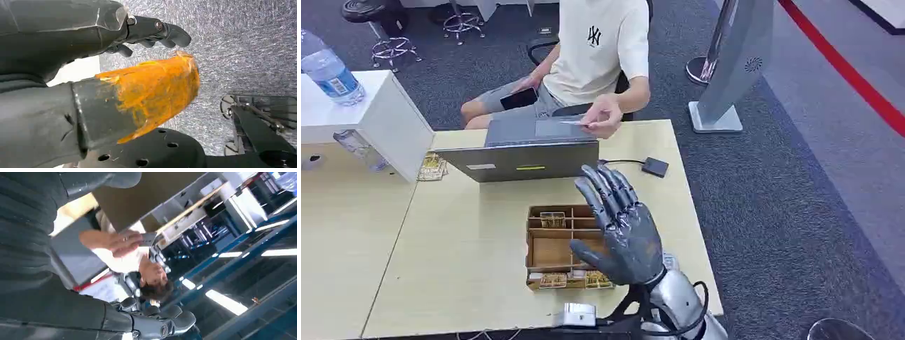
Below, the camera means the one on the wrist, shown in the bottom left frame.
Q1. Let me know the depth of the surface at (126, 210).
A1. 37.6 cm

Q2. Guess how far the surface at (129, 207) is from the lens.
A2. 37.4 cm

